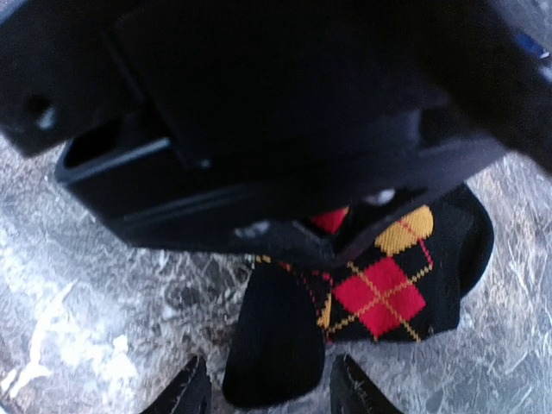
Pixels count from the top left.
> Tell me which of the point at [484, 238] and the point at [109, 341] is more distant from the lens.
The point at [484, 238]
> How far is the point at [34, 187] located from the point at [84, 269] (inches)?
1.6 in
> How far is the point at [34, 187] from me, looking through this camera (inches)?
3.7 in
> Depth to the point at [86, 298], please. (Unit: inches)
3.8 in
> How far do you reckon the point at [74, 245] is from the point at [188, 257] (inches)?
1.8 in
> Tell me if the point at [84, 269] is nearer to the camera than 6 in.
Yes
